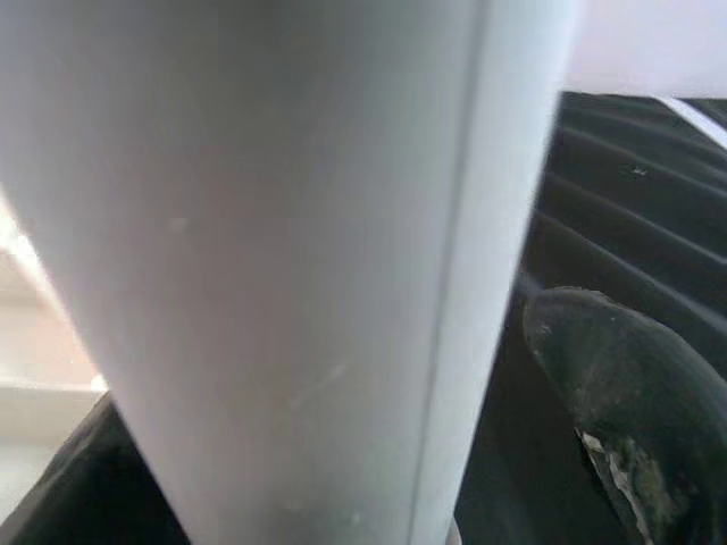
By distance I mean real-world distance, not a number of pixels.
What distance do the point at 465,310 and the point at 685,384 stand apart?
3.2 centimetres

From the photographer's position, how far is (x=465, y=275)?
55mm

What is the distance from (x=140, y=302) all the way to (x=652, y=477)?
0.070 meters

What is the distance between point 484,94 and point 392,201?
0.016 m

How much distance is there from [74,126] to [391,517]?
6.0 cm

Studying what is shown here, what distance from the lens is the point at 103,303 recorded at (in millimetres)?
50

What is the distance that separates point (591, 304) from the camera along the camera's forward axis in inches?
3.14

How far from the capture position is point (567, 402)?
0.259ft

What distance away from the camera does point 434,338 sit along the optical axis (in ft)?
0.180

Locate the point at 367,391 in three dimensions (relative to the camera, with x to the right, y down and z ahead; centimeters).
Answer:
(0.0, 1.5, 5.5)

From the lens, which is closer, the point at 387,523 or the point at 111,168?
the point at 111,168

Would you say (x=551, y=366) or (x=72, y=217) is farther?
(x=551, y=366)

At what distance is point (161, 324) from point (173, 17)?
2.9cm

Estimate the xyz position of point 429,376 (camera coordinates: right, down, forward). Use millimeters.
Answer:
(8, 13, 57)

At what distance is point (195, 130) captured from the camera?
42 mm

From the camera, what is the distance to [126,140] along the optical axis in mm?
42

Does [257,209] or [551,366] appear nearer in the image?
[257,209]

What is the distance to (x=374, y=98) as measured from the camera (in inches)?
1.69

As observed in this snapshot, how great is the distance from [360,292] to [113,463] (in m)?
0.042

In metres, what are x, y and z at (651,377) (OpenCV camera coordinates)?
(0.040, 0.015, 0.064)

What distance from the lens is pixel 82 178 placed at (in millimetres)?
44
